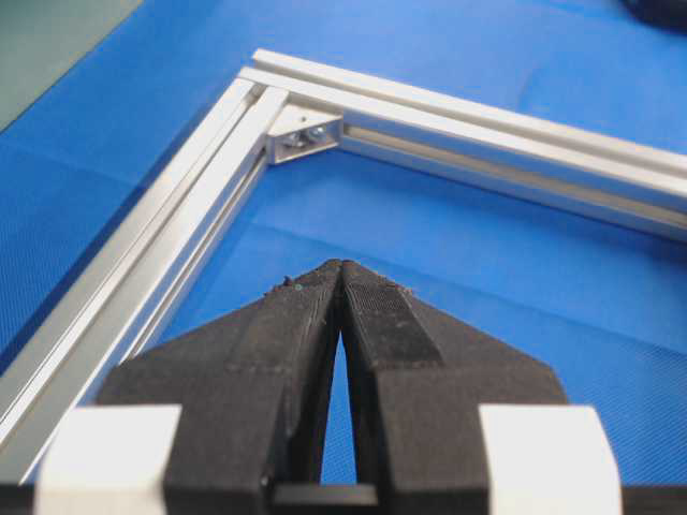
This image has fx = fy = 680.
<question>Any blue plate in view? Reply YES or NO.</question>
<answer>NO</answer>
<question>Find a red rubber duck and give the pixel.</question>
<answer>I can't find the red rubber duck in this picture.</answer>
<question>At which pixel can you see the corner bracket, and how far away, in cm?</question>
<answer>(305, 135), 34.5 cm</answer>
